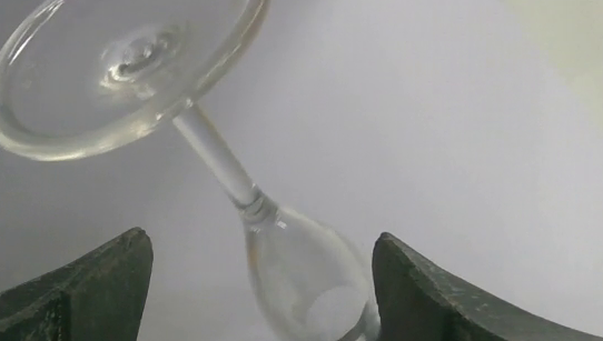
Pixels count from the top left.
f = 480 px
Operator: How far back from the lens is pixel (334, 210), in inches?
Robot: 25.7 in
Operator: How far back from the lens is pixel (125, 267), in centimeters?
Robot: 12.3 cm
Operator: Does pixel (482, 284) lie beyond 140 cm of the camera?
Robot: no
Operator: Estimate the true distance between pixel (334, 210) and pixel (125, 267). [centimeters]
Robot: 53.8 cm
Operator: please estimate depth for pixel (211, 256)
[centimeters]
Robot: 66.3 cm
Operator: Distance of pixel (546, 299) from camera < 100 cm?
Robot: yes
